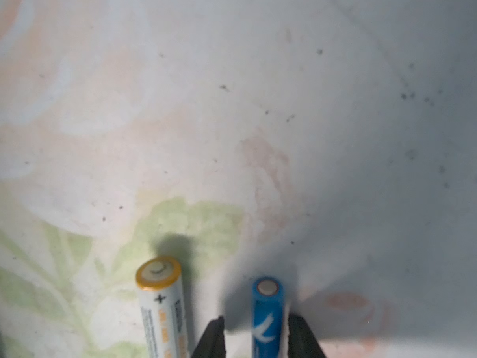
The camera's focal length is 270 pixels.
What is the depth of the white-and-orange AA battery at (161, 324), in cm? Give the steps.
True size ≈ 1.4 cm
Endpoints: (143, 326), (185, 322)
Size in the image = √((185 − 143)² + (326 − 322)²) = 42 px
Depth = focal length × true size / size in the image = 270 × 1.4 / 42 = 9.0 cm
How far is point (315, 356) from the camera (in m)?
0.072
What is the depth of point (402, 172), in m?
0.072
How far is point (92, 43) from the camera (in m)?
0.072
